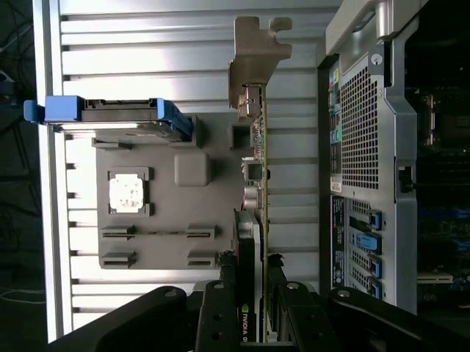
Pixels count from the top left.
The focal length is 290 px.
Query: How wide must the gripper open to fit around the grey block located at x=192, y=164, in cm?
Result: 2.9 centimetres
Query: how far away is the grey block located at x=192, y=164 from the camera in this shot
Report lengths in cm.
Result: 24.1 centimetres
